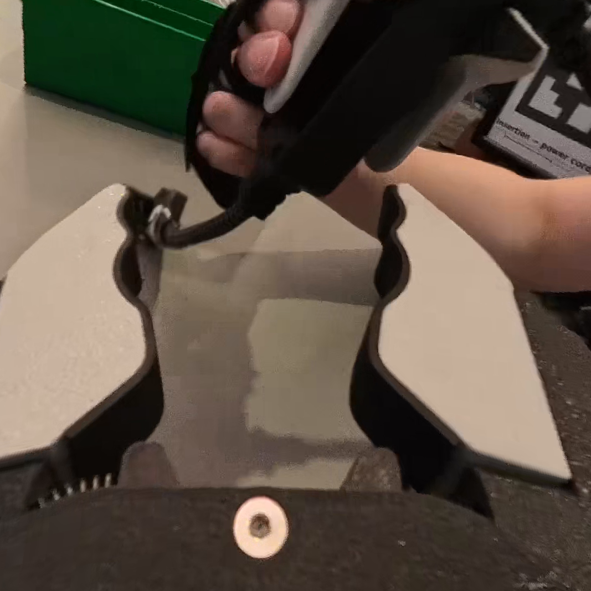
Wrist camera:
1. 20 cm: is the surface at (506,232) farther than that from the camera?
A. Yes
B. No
A
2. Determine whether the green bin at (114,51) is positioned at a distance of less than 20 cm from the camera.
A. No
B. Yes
A
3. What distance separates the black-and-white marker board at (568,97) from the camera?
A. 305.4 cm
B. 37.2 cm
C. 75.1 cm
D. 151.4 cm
C
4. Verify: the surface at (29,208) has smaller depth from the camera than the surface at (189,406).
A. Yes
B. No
B
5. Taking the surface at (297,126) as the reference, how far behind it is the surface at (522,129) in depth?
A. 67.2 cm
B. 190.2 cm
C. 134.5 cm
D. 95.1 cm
A
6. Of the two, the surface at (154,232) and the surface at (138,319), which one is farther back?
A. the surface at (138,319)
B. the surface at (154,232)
B
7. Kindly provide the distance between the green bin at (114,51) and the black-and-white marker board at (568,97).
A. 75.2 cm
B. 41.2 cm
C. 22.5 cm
A
